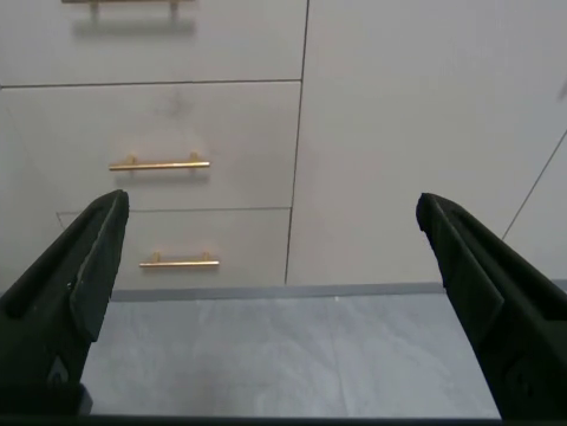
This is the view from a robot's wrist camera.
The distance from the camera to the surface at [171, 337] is 0.782 metres.
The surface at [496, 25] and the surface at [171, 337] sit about 0.757 metres from each other.
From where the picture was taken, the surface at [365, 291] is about 0.911 metres away.
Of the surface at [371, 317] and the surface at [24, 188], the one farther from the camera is the surface at [371, 317].
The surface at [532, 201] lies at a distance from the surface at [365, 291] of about 0.371 metres.
